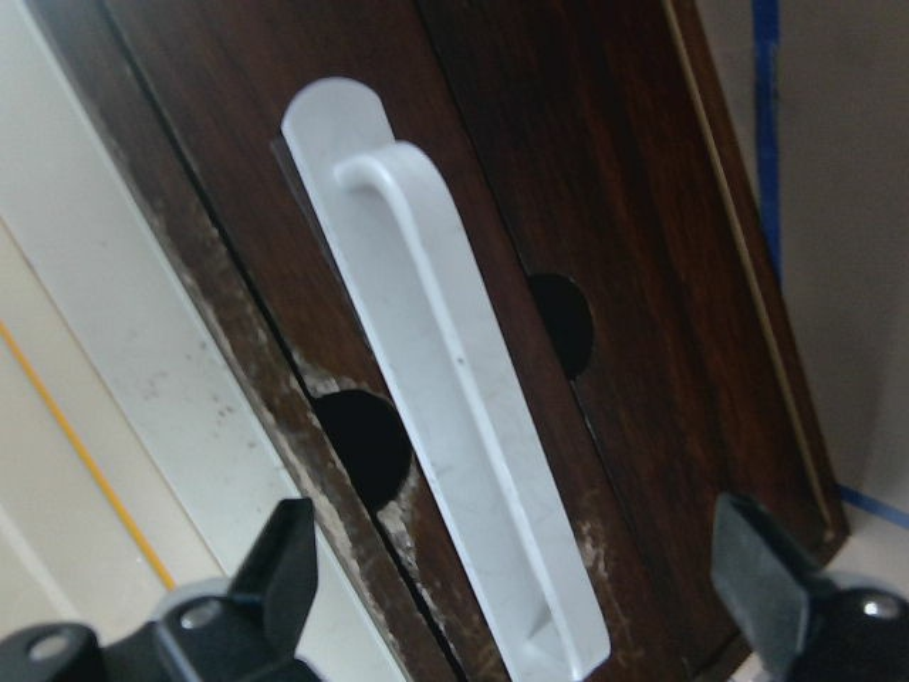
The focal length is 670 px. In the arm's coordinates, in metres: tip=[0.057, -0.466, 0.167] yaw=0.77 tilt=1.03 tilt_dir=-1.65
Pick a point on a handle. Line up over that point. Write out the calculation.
Handle: pixel (351, 181)
Spot straight below the gripper: (890, 218)
Error right in the image ≈ -0.073 m
Error up in the image ≈ 0.048 m
Image right, in the arm's axes = (cos(yaw), sin(yaw)) = (cos(0.77), sin(0.77)) = (0.718, 0.696)
Image up, in the arm's axes = (-sin(yaw), cos(yaw)) = (-0.696, 0.718)
Move = error right × image right + error up × image up = -0.073 × (0.718, 0.696) + 0.048 × (-0.696, 0.718) = (-0.086, -0.016) m
New position = tip + move = (0.057, -0.466) + (-0.086, -0.016) = (-0.029, -0.482) m
Distance to move = √((-0.086)² + (-0.016)²) = 0.087 m
Lined up before moving (within 0.02 m)? 0.087 ≥ 0.02, so no
